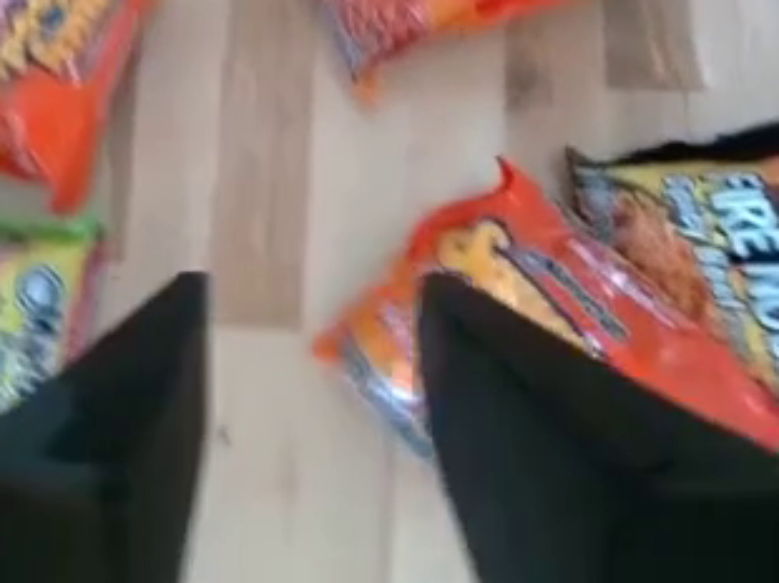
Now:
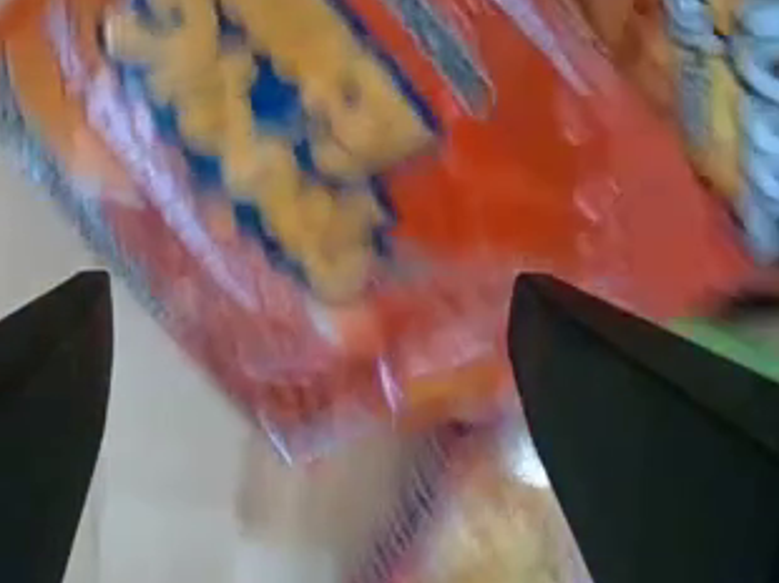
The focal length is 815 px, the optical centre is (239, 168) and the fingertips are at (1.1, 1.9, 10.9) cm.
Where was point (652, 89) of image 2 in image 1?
[712, 330]
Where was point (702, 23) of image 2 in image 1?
[729, 295]
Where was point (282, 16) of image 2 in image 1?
[515, 299]
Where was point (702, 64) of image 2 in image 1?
[735, 315]
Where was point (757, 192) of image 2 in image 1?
out of view
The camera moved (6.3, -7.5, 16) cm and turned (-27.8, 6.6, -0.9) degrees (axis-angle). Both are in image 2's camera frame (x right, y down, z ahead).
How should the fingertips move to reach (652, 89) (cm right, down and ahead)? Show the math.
In image 1: (712, 330)
Lens distortion: small
With the camera's turn undone = (712, 330) rotated by (27.8, -6.6, 0.9) degrees = (602, -66)
Disparity in y = -66 - 89 = -155 px
Pixels from centre = -66 - 168 = -234 px
Depth = (focal length · move down - pixels from centre · move ahead) / disparity = (815 · (-7.5) - (-234) · 16) / (-155) = (-6112.5 - (-3744)) / (-155) = -2368.5 / (-155) = 15.3 cm
Right of the camera = (x - centre x) · depth / focal length = (652 - 239) · 15.3 / 815 = 7.8 cm
Down from the camera = (y - centre y) · depth / focal length = (89 - 168) · 15.3 / 815 = -1.5 cm
From the fingertips = (right, down, depth) - fingertips = (7.8, -1.5, 15.3) - (1.1, 1.9, 10.9) = (6.7, -3.4, 4.4) cm
Between the fingers? no
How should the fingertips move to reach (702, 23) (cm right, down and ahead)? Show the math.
In image 1: (729, 295)
Lens distortion: small
With the camera's turn undone = (729, 295) rotated by (27.8, -6.6, 0.9) degrees = (626, -100)
Disparity in y = -100 - 23 = -123 px
Pixels from centre = -100 - 168 = -268 px
Depth = (focal length · move down - pixels from centre · move ahead) / disparity = (815 · (-7.5) - (-268) · 16) / (-123) = (-6112.5 - (-4288)) / (-123) = -1824.5 / (-123) = 14.8 cm
Right of the camera = (x - centre x) · depth / focal length = (702 - 239) · 14.8 / 815 = 8.4 cm
Down from the camera = (y - centre y) · depth / focal length = (23 - 168) · 14.8 / 815 = -2.6 cm
From the fingertips = (right, down, depth) - fingertips = (8.4, -2.6, 14.8) - (1.1, 1.9, 10.9) = (7.3, -4.5, 3.9) cm
Between the fingers? no
